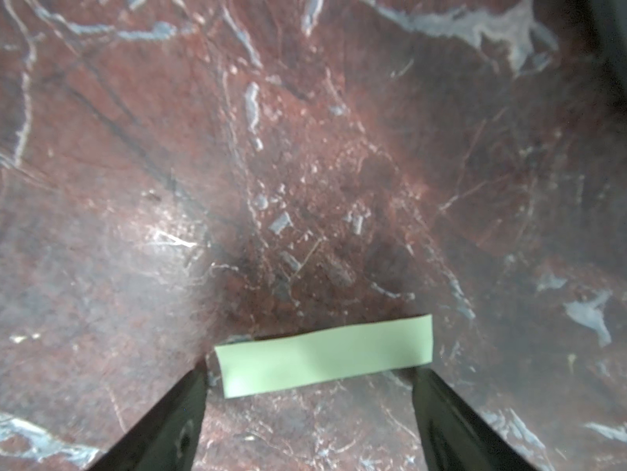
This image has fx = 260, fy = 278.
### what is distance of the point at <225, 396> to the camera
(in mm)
Close to 100 mm.

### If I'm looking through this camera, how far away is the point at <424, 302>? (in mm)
Around 91 mm.

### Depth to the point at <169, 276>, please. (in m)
The point at <169, 276> sits about 0.085 m away.

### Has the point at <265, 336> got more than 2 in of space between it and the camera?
yes

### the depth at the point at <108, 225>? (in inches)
Roughly 3.1 in.

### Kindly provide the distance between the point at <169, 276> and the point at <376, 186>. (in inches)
2.8 in or so.

